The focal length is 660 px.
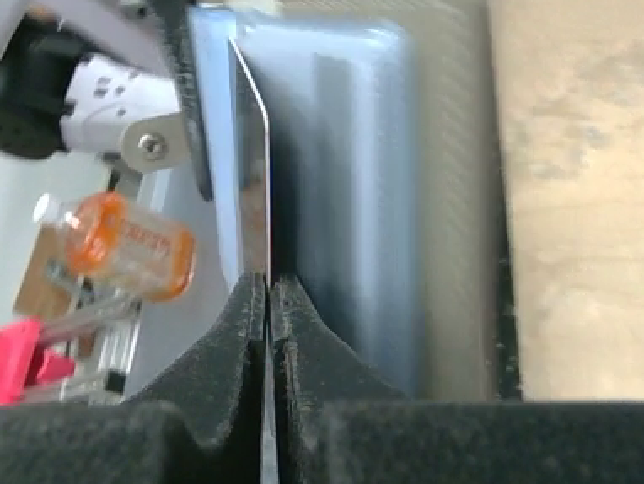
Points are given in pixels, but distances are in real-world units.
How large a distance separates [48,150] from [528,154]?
391 millimetres

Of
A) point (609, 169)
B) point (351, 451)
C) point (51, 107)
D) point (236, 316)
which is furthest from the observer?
point (609, 169)

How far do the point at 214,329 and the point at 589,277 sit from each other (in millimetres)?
439

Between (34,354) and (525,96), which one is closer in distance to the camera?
(525,96)

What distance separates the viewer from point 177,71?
216 mm

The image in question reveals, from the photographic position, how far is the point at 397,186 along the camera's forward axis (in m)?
0.121

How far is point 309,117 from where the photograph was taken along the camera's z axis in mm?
134

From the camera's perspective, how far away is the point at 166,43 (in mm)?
214

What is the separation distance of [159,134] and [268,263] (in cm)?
13.4

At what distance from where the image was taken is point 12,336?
3.456 ft

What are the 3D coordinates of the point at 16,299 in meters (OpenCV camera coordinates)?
(-1.307, 0.245, 2.743)

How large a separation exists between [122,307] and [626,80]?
685 mm

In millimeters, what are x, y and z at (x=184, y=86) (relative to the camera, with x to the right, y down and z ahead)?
(-46, -52, 217)

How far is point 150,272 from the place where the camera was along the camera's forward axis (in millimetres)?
803

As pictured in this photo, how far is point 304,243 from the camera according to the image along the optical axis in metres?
0.143

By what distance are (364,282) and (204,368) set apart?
1.89 inches

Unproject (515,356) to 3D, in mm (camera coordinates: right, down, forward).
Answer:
(143, 85, 508)

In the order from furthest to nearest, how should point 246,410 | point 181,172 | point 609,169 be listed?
point 181,172 > point 609,169 > point 246,410

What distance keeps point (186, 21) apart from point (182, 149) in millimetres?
59

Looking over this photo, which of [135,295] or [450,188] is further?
[135,295]

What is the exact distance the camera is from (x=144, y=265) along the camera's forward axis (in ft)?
2.603

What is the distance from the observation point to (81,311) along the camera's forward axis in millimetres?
989

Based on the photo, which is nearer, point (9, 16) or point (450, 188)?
point (450, 188)
